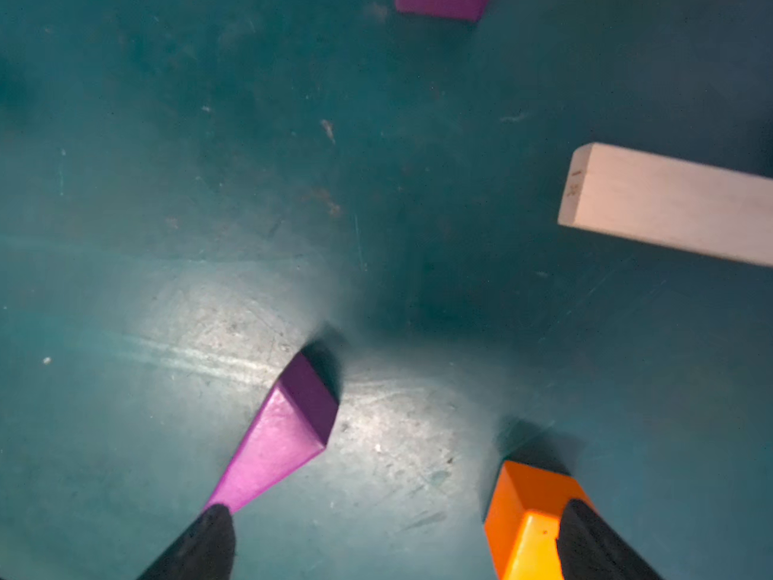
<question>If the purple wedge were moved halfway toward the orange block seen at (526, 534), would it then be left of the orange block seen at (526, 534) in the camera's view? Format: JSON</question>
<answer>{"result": "yes"}</answer>
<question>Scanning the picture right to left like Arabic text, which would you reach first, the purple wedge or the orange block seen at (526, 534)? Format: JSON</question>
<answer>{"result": "the orange block"}</answer>
